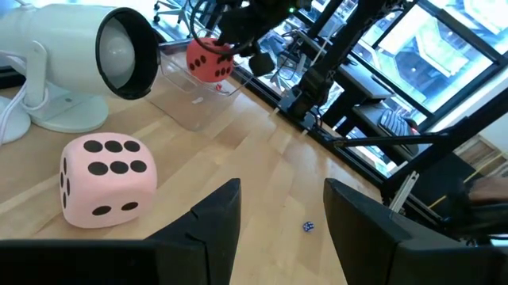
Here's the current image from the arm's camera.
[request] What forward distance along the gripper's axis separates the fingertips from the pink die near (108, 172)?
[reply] about 6.0 inches
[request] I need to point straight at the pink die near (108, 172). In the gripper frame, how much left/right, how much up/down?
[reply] 6.7 inches to the left and 2.6 inches down
